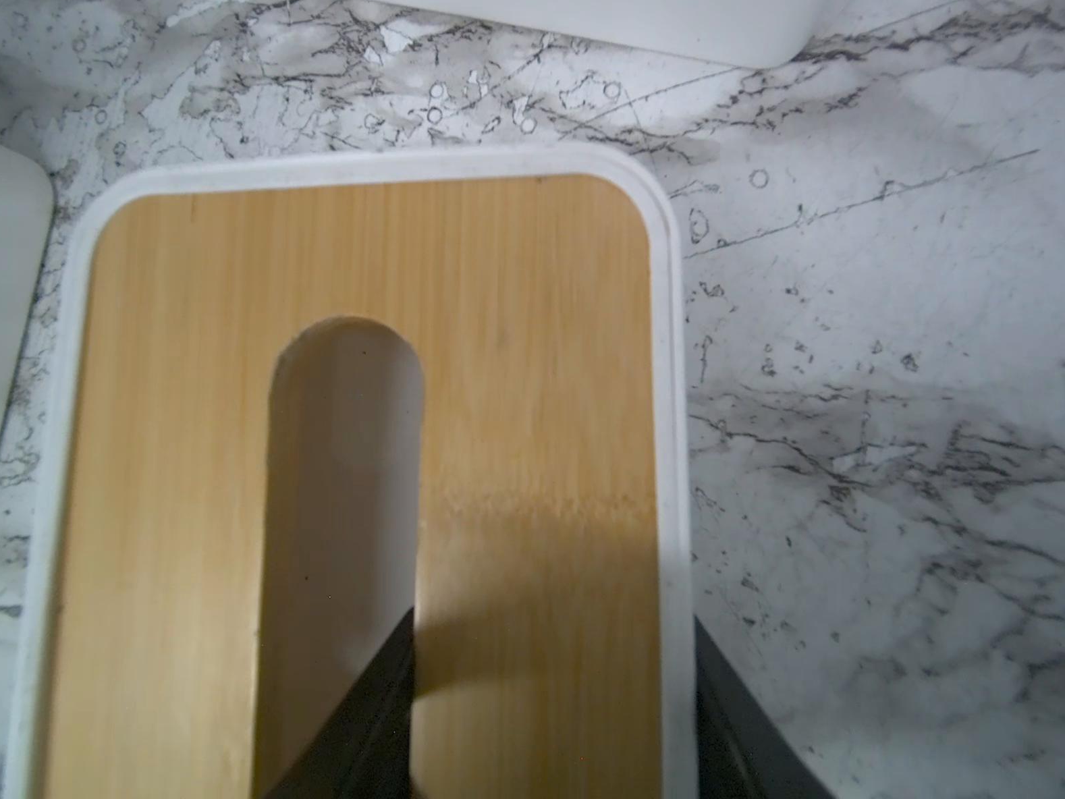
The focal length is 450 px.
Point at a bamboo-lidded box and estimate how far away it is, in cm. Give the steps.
Pixel: (458, 418)
Edges: (44, 476), (685, 471)
Span in pixels = √((685 - 44)² + (476 - 471)²) = 641 px
True span ≈ 12.1 cm
Depth = focal length × true span / span in pixels = 450 × 12.1 / 641 = 8.5 cm
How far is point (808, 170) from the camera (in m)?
0.140
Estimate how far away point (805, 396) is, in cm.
13.5
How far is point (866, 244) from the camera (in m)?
0.136
